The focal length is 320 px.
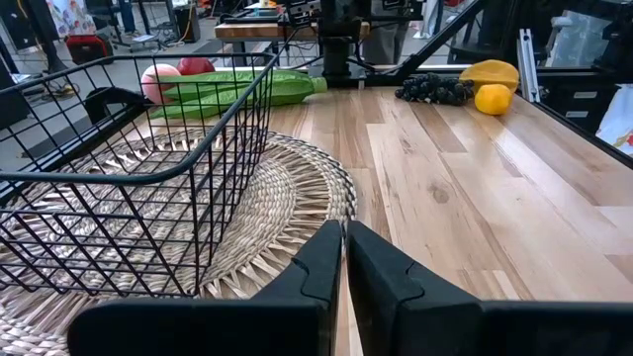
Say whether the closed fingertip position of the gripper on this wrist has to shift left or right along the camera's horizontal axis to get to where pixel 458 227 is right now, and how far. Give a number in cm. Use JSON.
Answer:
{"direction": "right", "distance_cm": 13.1}

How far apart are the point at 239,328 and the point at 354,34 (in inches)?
27.49

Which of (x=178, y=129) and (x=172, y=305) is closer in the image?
(x=172, y=305)

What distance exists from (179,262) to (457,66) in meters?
0.726

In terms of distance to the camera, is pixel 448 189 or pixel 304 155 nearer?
pixel 448 189

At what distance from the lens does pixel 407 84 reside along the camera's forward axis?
0.621m

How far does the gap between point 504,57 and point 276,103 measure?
1.596 ft

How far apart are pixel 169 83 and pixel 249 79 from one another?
14.2 cm

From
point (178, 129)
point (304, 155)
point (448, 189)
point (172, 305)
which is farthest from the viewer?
point (178, 129)

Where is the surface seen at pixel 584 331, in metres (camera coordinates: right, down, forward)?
(0.030, 0.017, 0.035)

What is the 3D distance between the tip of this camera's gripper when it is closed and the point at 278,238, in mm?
209

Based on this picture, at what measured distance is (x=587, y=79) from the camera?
0.674 metres

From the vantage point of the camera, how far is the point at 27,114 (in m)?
2.918

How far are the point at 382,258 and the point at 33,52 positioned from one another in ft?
16.384

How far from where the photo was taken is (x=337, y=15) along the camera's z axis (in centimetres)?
62.8

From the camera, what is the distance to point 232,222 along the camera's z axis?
1.084 feet

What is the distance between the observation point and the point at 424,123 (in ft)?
1.757

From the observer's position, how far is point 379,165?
422 mm

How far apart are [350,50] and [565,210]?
52.5 centimetres

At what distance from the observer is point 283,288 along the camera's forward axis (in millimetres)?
62

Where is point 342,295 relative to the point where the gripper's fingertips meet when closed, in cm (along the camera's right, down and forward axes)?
(0.9, 7.3, 14.8)

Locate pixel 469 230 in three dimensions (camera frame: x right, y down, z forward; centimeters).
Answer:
(15.0, 5.0, 31.8)

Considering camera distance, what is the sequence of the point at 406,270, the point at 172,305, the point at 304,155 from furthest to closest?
1. the point at 304,155
2. the point at 406,270
3. the point at 172,305

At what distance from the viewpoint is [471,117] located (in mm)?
551

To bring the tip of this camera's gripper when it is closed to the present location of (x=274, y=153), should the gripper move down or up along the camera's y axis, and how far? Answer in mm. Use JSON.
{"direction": "up", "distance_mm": 56}

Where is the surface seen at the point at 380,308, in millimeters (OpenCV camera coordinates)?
(13, 27, 68)

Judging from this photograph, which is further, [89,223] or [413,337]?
[89,223]
